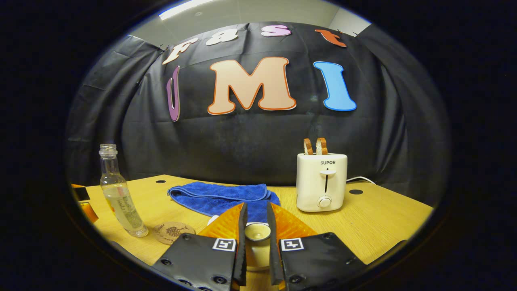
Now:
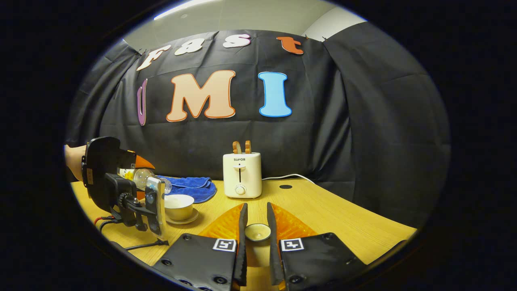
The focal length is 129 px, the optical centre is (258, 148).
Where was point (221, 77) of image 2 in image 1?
[273, 64]
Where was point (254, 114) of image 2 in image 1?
[318, 106]
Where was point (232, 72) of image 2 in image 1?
[285, 59]
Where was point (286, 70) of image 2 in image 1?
[339, 61]
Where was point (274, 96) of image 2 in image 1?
[336, 87]
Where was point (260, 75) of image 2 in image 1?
[315, 64]
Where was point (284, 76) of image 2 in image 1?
[340, 67]
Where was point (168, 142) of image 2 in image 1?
[209, 140]
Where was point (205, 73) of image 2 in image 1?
[251, 60]
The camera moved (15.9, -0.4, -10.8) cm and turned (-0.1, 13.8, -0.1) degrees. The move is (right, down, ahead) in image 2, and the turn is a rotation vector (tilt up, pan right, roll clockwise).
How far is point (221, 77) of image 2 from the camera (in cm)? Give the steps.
In image 1: (273, 64)
Lens distortion: too large to triangulate
Depth: about 61.0 cm
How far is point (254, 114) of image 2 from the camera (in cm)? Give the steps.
In image 1: (318, 106)
Lens distortion: too large to triangulate
Depth: about 65.1 cm
